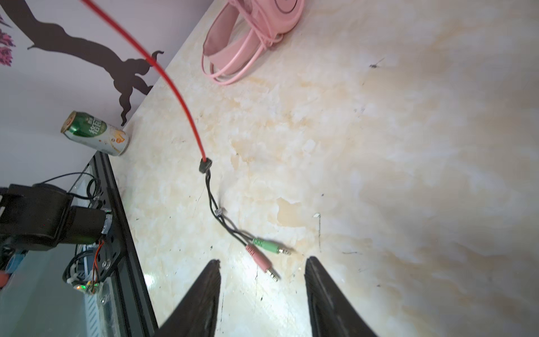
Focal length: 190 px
**Would you mind estimating how wide the green can is?**
6.1 cm.

**Which is closer to where the photo was taken from, the pink headphones or the green can?**
The pink headphones.

